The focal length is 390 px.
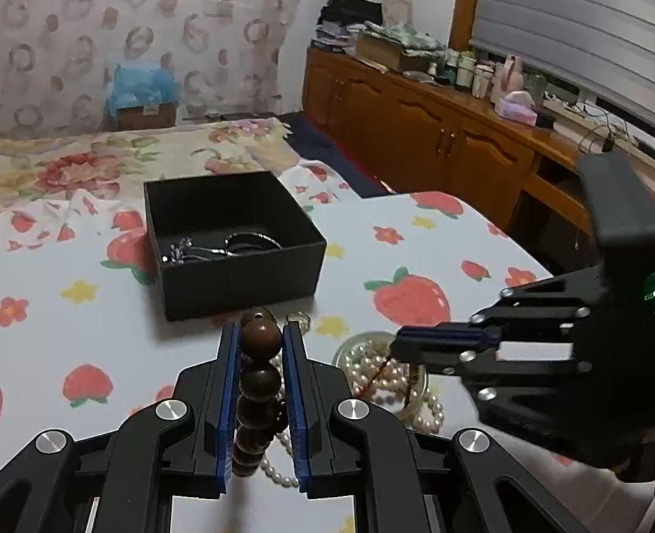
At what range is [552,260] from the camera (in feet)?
4.764

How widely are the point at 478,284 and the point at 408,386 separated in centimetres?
18.1

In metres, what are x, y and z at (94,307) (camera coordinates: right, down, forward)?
(-0.184, 0.036, 0.274)

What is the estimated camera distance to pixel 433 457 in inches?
2.99

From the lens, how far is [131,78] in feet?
5.467

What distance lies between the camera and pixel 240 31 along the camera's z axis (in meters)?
1.822

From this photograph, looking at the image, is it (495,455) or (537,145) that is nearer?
(495,455)

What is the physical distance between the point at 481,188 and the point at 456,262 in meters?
1.160

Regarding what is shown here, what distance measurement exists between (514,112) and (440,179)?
43.5 centimetres

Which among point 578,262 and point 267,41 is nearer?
point 578,262

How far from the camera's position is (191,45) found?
5.766ft

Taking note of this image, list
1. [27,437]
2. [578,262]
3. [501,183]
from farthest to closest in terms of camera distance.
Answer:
[501,183]
[578,262]
[27,437]

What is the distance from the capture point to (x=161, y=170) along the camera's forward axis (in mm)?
1060

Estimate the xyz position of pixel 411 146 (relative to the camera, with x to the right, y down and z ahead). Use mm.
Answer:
(392, -532, 1694)

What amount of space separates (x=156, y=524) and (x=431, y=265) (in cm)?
38.7

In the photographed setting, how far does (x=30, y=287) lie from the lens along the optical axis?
0.878 feet

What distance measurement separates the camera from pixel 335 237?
417 millimetres

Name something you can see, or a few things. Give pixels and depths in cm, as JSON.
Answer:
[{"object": "bedspread", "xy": [6, 364], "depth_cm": 20.8}]
